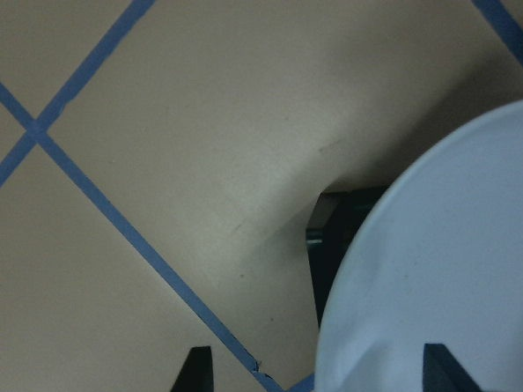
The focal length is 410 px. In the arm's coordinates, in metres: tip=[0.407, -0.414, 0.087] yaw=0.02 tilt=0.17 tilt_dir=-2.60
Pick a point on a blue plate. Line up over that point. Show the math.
Blue plate: at (459, 264)
Spot straight below the gripper: (315, 359)
Offset right in the picture ~ 0.062 m
Offset up in the picture ~ 0.027 m
Picture right, in the arm's axes = (cos(yaw), sin(yaw)) = (cos(0.02), sin(0.02)) = (1.000, 0.020)
Picture up, in the arm's axes = (-sin(yaw), cos(yaw)) = (-0.020, 1.000)
Move = offset right * picture right + offset up * picture up = 0.062 * (1.000, 0.020) + 0.027 * (-0.020, 1.000) = (0.061, 0.028) m
New position = tip + move = (0.407, -0.414) + (0.061, 0.028) = (0.468, -0.386) m
Distance to move = sqrt(0.061**2 + 0.028**2) = 0.067 m
Lined up to begin with (within 0.02 m)? 0.067 >= 0.02, so no
